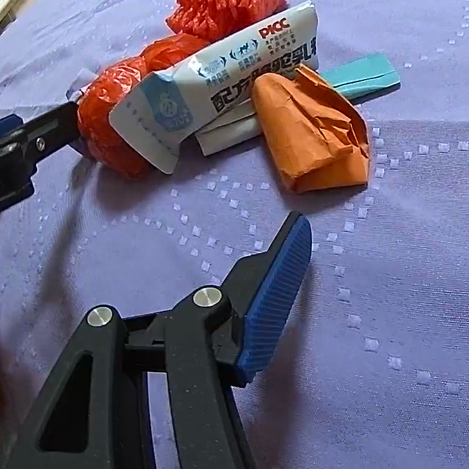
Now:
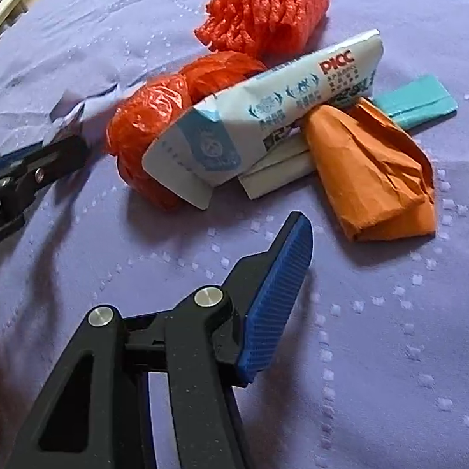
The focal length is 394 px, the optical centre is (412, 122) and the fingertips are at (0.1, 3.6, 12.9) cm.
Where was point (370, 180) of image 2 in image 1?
[304, 133]
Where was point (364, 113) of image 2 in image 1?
[301, 77]
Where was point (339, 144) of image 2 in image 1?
[279, 104]
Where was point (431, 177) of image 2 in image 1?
[365, 133]
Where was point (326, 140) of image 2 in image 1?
[268, 102]
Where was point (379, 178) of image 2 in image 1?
[312, 132]
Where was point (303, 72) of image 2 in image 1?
[244, 39]
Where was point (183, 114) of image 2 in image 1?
[143, 80]
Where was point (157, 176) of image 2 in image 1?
[129, 140]
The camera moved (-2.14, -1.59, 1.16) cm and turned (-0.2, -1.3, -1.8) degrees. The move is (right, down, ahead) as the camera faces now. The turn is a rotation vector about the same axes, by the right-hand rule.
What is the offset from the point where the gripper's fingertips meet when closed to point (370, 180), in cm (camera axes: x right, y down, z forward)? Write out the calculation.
Match in image 1: (304, 133)
Lens distortion: small
Corrected for the turn = (304, 133) rotated by (0.2, 1.3, 1.8) degrees = (313, 128)
Shift in x = 313 - 370 = -57 px
Pixels from centre = 313 - 412 = -99 px
Depth = (focal length × move right - pixels from centre × move ahead) / shift = (394 × (-2.14) - (-99) × 1.16) / (-57) = (-843.16 - (-114.84)) / (-57) = -728.32 / (-57) = 12.8 cm
Right of the camera = (x - centre x) × depth / focal length = (370 - 412) × 12.8 / 394 = -1.4 cm
Down from the camera = (y - centre y) × depth / focal length = (180 - 122) × 12.8 / 394 = 1.9 cm
Offset = (right, down, depth) - fingertips = (-1.4, 1.9, 12.8) - (0.1, 3.6, 12.9) = (-1.5, -1.7, -0.1) cm
Would closing now pinch that exact spot? maybe
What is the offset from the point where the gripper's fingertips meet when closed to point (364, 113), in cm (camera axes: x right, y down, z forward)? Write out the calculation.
Match in image 1: (301, 77)
Lens distortion: small
Corrected for the turn = (301, 77) rotated by (0.2, 1.3, 1.8) degrees = (312, 73)
Shift in x = 312 - 364 = -52 px
Pixels from centre = 312 - 412 = -100 px
Depth = (focal length × move right - pixels from centre × move ahead) / shift = (394 × (-2.14) - (-100) × 1.16) / (-52) = (-843.16 - (-116)) / (-52) = -727.16 / (-52) = 14.0 cm
Right of the camera = (x - centre x) × depth / focal length = (364 - 412) × 14.0 / 394 = -1.7 cm
Down from the camera = (y - centre y) × depth / focal length = (113 - 122) × 14.0 / 394 = -0.3 cm
Offset = (right, down, depth) - fingertips = (-1.7, -0.3, 14.0) - (0.1, 3.6, 12.9) = (-1.8, -3.9, 1.1) cm
Would closing now pinch that exact spot? no
